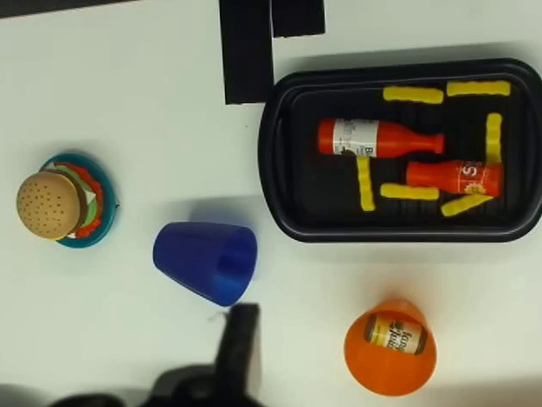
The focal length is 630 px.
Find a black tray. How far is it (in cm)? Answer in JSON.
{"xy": [308, 178], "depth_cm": 60.4}
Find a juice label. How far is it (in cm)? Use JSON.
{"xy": [355, 131], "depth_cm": 55.7}
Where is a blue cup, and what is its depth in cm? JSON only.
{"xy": [204, 252], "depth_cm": 57.5}
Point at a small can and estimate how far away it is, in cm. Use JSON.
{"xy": [396, 334], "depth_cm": 55.1}
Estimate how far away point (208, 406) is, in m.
0.111
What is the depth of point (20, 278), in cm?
71.0
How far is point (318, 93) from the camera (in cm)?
58.3
